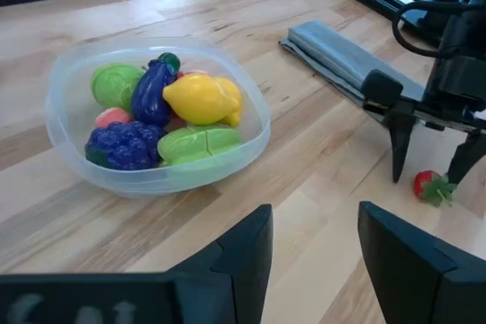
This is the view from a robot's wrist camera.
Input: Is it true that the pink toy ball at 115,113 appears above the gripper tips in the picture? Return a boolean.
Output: True
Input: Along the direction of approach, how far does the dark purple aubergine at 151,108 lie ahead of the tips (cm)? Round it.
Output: 15
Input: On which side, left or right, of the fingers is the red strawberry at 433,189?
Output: right
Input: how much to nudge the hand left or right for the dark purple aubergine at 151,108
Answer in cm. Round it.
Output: left 12
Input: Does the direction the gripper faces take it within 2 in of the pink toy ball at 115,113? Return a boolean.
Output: False
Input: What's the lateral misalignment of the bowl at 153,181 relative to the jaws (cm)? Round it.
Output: left 11
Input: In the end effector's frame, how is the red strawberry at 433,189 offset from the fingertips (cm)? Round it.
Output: right 15, then down 8, then forward 19
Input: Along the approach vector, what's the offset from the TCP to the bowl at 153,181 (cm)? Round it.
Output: 9
